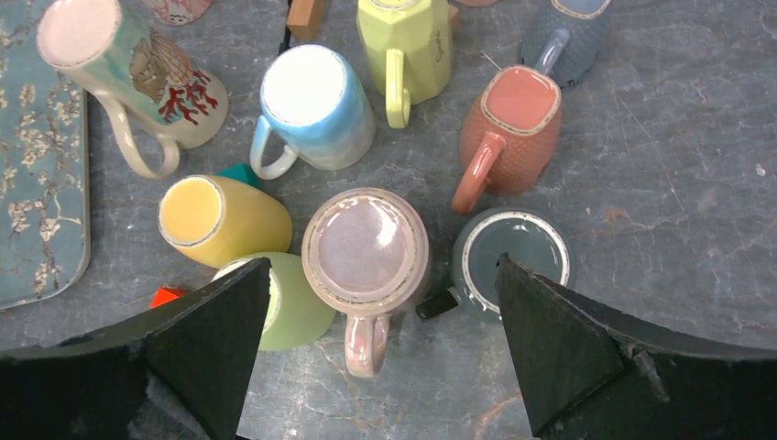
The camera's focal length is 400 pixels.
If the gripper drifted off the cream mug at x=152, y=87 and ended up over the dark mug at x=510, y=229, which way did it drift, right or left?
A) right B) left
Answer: A
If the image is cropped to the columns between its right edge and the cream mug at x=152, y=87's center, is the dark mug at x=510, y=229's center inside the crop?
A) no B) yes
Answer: B
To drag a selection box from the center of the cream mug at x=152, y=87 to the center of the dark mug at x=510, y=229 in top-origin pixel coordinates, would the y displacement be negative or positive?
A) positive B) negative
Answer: A
